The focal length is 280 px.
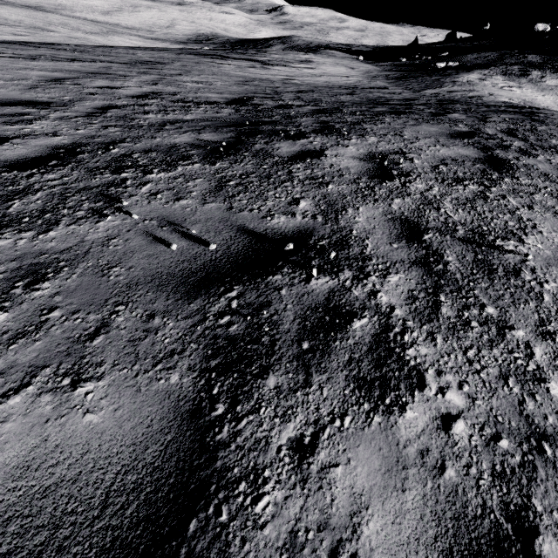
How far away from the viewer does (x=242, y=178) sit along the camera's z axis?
3.18 metres

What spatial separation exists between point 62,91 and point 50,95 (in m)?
0.41

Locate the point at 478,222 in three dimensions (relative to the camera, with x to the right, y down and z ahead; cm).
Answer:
(199, -56, 278)

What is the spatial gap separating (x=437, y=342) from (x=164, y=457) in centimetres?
153

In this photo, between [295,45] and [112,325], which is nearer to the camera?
[112,325]

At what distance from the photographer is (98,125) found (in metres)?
4.43

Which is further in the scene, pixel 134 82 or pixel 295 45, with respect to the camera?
pixel 295 45

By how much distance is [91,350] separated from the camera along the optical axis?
146cm

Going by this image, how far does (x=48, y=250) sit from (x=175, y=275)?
1.01m

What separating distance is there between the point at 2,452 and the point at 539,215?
4.60 metres

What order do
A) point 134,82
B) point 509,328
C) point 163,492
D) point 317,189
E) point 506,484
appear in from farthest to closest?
point 134,82 > point 317,189 > point 509,328 > point 506,484 > point 163,492

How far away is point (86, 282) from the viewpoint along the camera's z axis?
1820 millimetres

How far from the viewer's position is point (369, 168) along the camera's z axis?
11.9ft

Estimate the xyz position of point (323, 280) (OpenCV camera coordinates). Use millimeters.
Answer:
(318, 9, 1978)

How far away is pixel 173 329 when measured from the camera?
5.21 ft

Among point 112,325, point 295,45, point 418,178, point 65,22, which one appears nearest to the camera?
point 112,325

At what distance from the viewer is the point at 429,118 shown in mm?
6863

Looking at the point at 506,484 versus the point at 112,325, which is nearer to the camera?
the point at 506,484

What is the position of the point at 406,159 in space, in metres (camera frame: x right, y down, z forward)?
(1.84, -1.71, 4.02)

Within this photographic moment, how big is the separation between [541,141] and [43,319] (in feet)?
28.2

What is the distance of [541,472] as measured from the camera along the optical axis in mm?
1179

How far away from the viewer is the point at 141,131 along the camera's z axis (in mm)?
4332

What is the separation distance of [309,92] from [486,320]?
34.9 feet
